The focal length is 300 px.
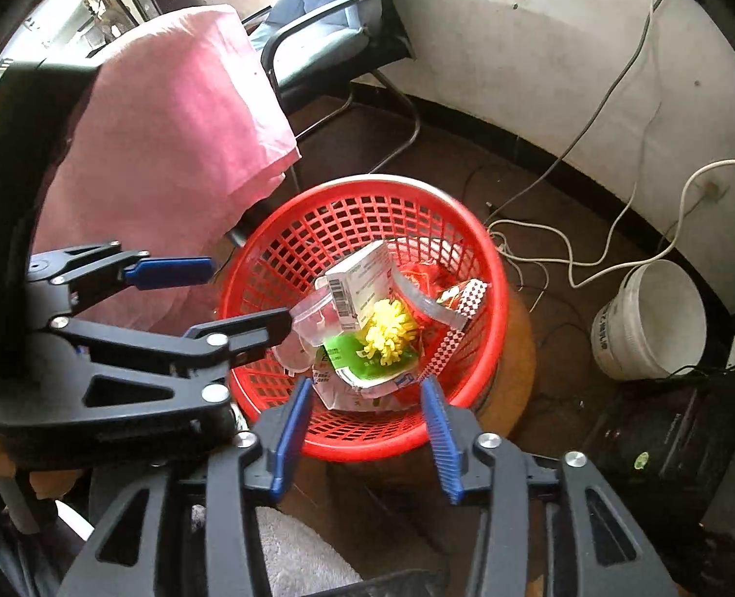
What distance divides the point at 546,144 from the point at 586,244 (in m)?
0.303

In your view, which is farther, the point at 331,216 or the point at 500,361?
the point at 500,361

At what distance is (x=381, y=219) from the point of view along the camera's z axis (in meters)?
0.245

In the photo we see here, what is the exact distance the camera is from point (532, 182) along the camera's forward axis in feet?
2.517

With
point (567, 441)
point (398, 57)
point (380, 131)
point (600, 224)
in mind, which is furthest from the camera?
point (380, 131)

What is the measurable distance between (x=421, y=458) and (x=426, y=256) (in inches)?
8.11

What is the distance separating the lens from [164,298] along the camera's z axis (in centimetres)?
21.8

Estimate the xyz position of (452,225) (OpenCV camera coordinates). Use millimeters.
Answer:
(58, -50, 194)

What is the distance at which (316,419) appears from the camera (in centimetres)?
20.5

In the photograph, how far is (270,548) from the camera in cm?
17.3

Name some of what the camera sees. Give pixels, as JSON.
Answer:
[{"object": "white plastic bucket", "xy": [650, 318]}]

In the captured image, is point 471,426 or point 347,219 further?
point 347,219

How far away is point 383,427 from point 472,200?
30.21 inches

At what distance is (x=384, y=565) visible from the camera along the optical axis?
1.697 feet

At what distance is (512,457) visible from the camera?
0.065 meters

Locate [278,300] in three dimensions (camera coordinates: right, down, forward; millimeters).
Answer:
(-78, 1, 254)

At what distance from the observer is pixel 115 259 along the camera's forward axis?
0.105m

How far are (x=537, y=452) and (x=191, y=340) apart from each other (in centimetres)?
72.9
